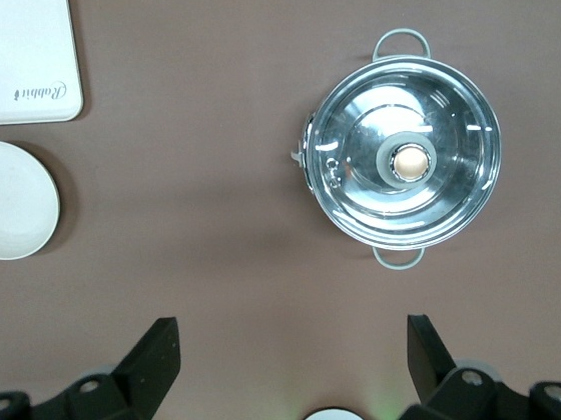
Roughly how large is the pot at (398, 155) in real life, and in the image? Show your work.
Real size ≈ 24.0 cm
Edge pixels: (337, 224), (471, 81)
Size in the image = √((471 − 337)² + (224 − 81)²) = 196 px
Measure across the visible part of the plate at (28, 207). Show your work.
Real size ≈ 17.5 cm
Edge pixels: (27, 152), (27, 255)
Size in the image = 255 − 152 = 103 px
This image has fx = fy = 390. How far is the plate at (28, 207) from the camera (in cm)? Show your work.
Depth = focal length × real size ÷ size in the image = 390 × 17.5 ÷ 103 = 66.3 cm
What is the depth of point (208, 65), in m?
0.60
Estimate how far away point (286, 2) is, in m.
0.58
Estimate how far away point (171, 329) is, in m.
0.14
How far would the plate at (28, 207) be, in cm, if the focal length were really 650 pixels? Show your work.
Depth = focal length × real size ÷ size in the image = 650 × 17.5 ÷ 103 = 110.4 cm
